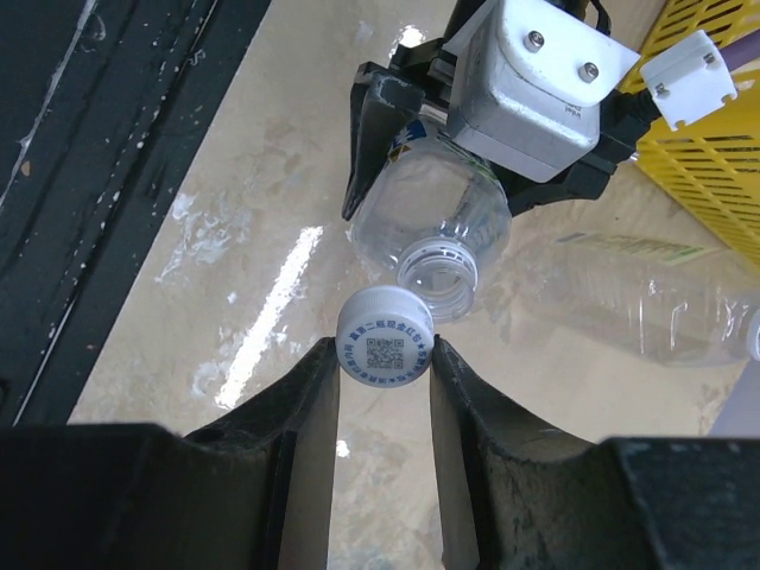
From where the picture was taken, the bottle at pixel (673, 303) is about 310mm away.
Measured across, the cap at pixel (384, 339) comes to 28mm.
